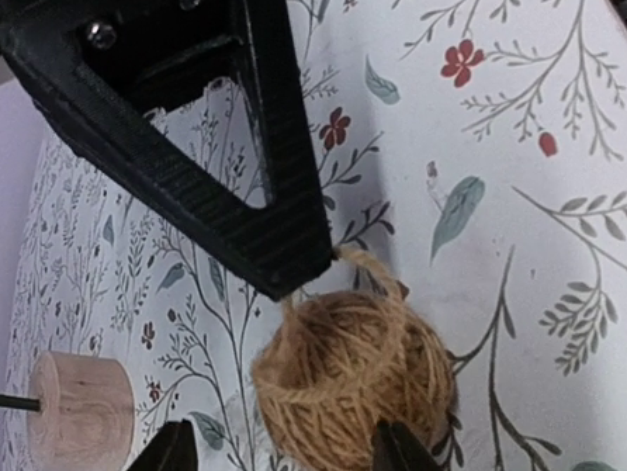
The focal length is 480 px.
**Question:** Along the viewing direction, how far away is point (x=189, y=65)? Tell me briefly.
**Answer:** Somewhere near 4.3 in.

**Question:** Say the depth of point (x=456, y=225). Tell me briefly.
**Answer:** Approximately 6.0 in.

**Question:** How long would a straight line from point (x=132, y=401) to point (x=541, y=68) be? Tell me briefly.
**Answer:** Best guess: 10.9 in.

**Question:** Can you measure point (x=456, y=225) to point (x=189, y=65)? Answer in a sentence.
**Answer:** That's roughly 3.8 in.

**Question:** Taking depth into account, what's the distance between point (x=193, y=402) and point (x=454, y=294)? Answer in a sentence.
**Answer:** The distance is about 5.8 in.

**Question:** What's the depth to point (x=541, y=68)? Tell me briefly.
**Answer:** 5.5 in or so.

**Question:** point (x=193, y=402) further from lens than point (x=399, y=61)
Yes or no?
**Answer:** Yes

**Question:** Quick one: depth of point (x=132, y=401)? Tell me briefly.
**Answer:** Close to 10.7 in.

